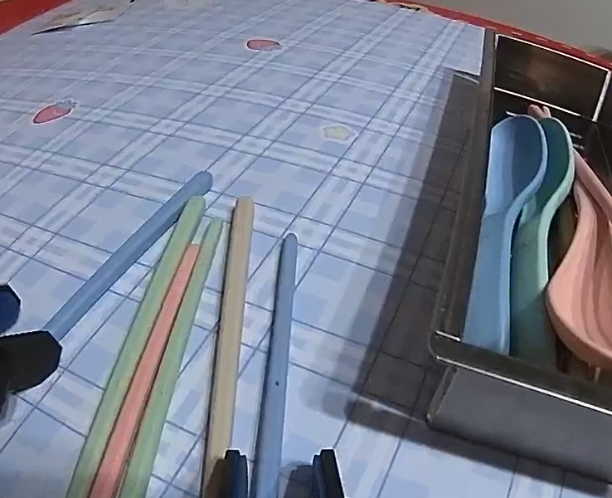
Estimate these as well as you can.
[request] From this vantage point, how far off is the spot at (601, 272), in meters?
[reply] 0.162 meters
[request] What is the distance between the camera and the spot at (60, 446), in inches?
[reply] 5.0 inches
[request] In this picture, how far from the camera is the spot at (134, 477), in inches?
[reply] 4.8 inches
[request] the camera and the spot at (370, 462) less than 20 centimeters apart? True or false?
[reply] true
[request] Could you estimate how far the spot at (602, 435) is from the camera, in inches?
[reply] 4.4 inches
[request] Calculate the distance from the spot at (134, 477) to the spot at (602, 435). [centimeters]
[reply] 12.6 centimeters
